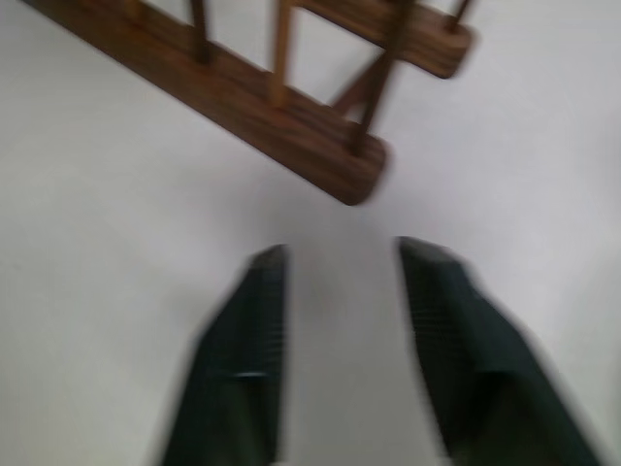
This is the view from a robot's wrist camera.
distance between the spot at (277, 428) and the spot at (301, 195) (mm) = 99
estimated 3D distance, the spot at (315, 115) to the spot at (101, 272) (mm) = 99
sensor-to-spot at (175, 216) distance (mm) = 144
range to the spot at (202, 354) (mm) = 65
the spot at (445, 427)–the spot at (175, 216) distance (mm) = 114
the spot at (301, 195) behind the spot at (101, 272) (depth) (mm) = 23
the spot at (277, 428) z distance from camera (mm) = 71
